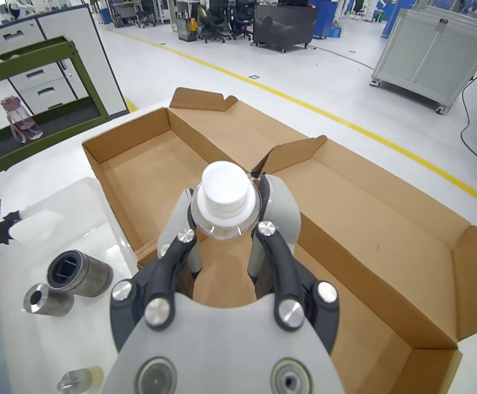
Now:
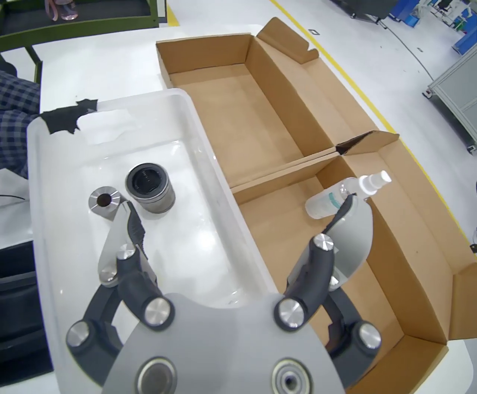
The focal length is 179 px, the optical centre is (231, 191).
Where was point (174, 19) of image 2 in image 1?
[135, 108]
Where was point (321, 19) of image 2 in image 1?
[258, 65]
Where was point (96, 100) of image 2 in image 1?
[18, 211]
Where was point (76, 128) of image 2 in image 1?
[9, 238]
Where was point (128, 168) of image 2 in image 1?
hidden
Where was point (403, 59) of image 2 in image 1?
[340, 66]
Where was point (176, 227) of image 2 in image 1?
hidden
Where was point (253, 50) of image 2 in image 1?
[171, 118]
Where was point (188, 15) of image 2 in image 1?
[147, 101]
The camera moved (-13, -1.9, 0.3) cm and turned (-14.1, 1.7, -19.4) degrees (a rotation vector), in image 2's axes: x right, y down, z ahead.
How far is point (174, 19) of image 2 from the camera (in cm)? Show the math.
Same point in image 1: (135, 108)
Lens distortion: too large to triangulate
Depth ≈ 154.5 cm
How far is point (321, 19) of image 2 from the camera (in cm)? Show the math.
Same point in image 1: (258, 65)
Lens distortion: too large to triangulate
Depth ≈ 218.5 cm
